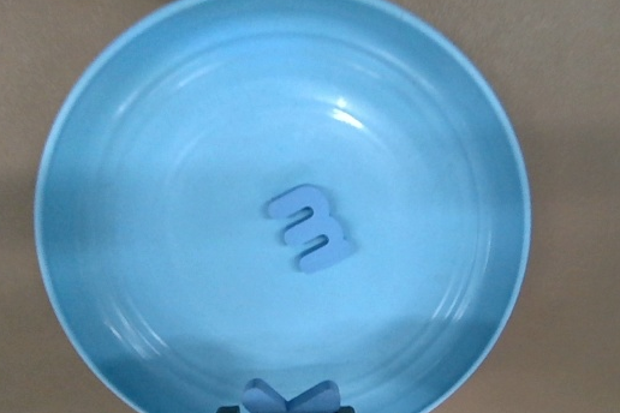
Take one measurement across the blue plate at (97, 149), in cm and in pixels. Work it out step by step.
True size ≈ 19.7 cm
Edges: (35, 209), (530, 213)
Apparent size = √((530 - 35)² + (213 - 209)²) = 495 px
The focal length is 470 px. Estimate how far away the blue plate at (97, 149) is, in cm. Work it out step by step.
Depth = focal length · true size / apparent size = 470 · 19.7 / 495 = 18.7 cm
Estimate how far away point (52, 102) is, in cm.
19.3
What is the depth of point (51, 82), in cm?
19.1
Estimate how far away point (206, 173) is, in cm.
20.0
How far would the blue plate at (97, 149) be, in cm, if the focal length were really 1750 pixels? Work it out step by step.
Depth = focal length · true size / apparent size = 1750 · 19.7 / 495 = 69.6 cm
